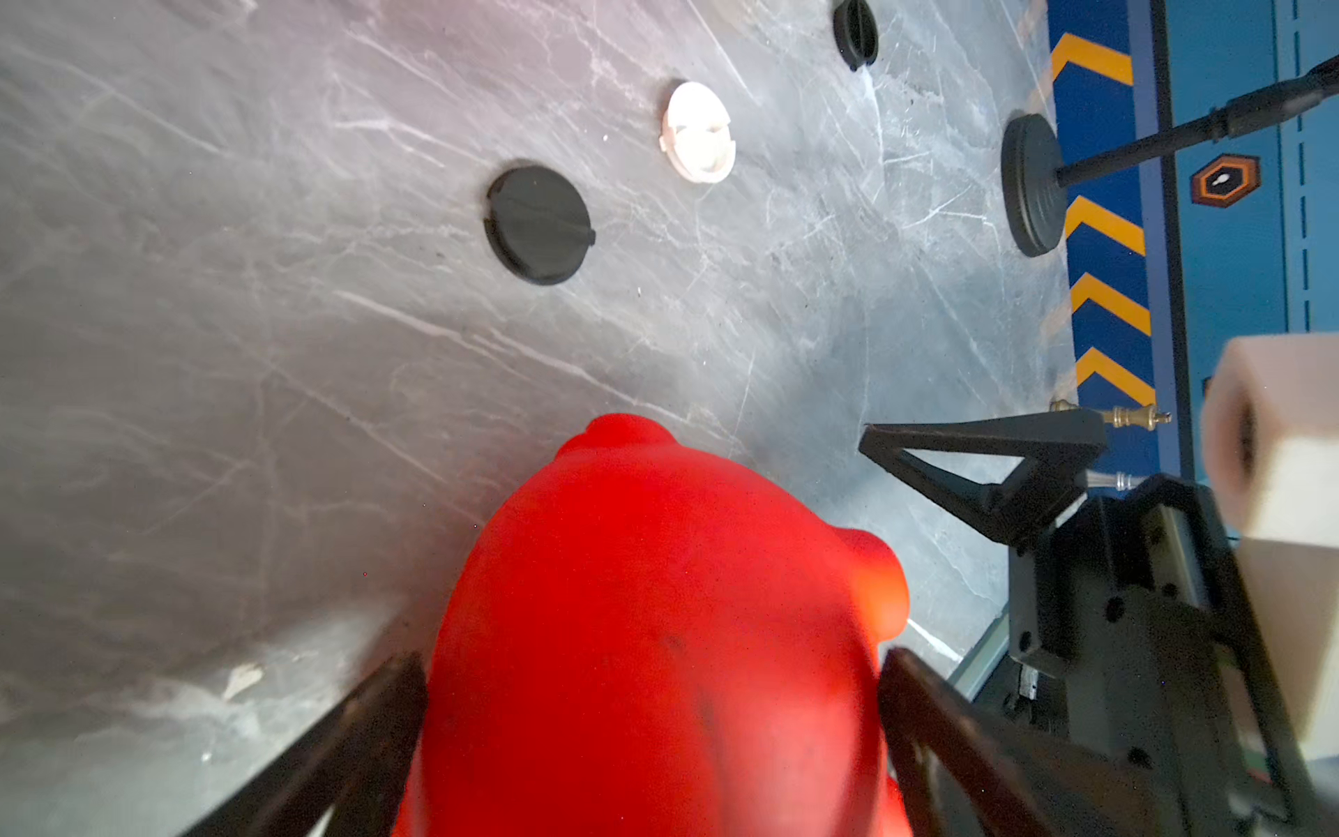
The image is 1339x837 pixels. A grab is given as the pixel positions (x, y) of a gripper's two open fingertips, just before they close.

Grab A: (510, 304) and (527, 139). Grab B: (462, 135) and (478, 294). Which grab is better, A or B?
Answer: A

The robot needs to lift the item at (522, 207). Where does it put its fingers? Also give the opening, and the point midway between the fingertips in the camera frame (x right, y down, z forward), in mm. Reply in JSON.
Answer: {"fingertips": [[478, 142], [593, 300]], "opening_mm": 56, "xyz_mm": [-38, -57, 155]}

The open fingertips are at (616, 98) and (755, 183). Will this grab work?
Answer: Yes

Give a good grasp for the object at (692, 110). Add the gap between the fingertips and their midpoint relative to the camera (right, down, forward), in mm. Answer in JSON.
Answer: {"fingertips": [[657, 63], [727, 206]], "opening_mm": 58, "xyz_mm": [16, -106, 194]}

